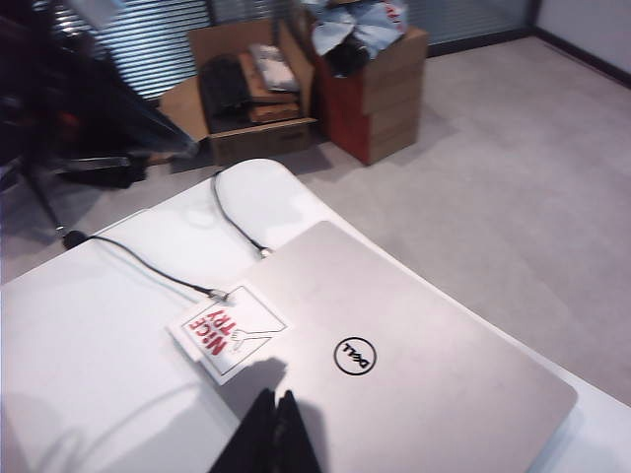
**How far does the camera sit from point (273, 43)?
(a) 2.2 metres (b) 6.6 metres (c) 3.2 metres (d) 4.6 metres**
(a)

**I'd like the distance from the camera to point (613, 252).
(a) 2.8 metres (b) 5.3 metres (c) 0.7 metres (d) 1.4 metres**
(d)

**So how far away from us is point (434, 253) in this picture?
(a) 0.7 metres (b) 2.9 metres (c) 1.5 metres (d) 0.4 metres**
(c)

**How far away does point (154, 369) sit from the point where this was shot?
(a) 0.7 metres (b) 0.2 metres (c) 0.4 metres (d) 0.3 metres**
(c)

**Is point (392, 386) out past 0.73 metres from the camera?
(a) Yes (b) No**
(b)

**distance from camera to point (489, 339)?
(a) 0.1 metres (b) 0.3 metres (c) 0.2 metres (d) 0.4 metres**
(d)

